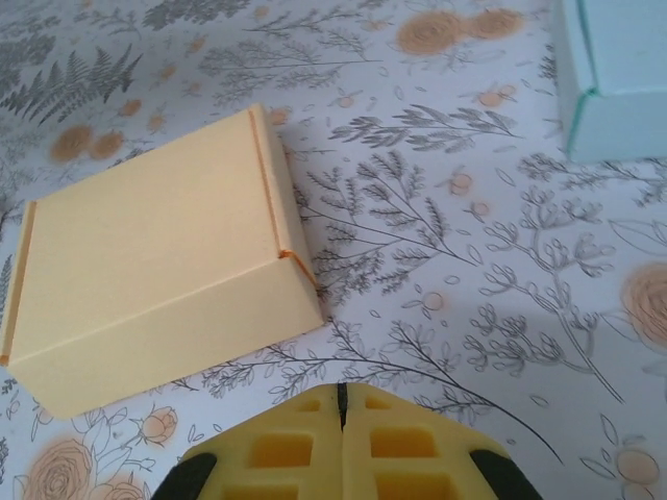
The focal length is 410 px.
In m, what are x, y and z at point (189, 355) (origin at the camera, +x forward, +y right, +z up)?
(0.190, -0.069, -0.050)

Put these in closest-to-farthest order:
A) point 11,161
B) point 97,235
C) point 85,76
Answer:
point 97,235 < point 11,161 < point 85,76

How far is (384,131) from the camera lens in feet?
0.810

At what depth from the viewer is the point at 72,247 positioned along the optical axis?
210 mm

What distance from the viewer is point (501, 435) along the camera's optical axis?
0.158m

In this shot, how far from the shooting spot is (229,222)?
0.189 m

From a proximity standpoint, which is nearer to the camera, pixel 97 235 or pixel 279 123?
pixel 97 235

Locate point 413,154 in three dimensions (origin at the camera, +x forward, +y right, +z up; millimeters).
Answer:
(233, 44, 54)

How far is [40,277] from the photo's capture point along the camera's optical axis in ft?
0.677

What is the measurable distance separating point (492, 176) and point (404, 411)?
0.552ft

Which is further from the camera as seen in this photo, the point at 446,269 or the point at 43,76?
the point at 43,76

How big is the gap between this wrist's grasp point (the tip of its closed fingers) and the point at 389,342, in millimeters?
97

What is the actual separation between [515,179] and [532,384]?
10.2 centimetres

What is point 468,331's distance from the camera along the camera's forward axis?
180mm

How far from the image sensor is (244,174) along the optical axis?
20.1cm

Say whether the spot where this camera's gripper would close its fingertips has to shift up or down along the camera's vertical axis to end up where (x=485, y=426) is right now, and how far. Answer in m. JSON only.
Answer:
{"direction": "down", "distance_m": 0.035}

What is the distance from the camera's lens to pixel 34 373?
7.36 inches

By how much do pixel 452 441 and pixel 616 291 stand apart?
0.483 ft

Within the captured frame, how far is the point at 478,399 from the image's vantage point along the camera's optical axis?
16.6cm

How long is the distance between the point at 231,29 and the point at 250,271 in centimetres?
26.6

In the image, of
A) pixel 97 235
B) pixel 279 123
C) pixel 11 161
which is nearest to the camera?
pixel 97 235

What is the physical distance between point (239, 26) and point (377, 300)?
27.9cm

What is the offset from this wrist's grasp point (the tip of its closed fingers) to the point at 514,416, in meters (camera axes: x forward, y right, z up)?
(0.067, 0.069, -0.030)

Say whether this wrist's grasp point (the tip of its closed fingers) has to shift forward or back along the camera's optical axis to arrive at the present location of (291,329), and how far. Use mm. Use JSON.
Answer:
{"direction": "forward", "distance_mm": 97}

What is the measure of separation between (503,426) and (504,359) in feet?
0.087

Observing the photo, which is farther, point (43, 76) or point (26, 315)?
point (43, 76)

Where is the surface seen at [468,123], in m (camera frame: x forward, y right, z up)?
(0.233, 0.076, 0.073)
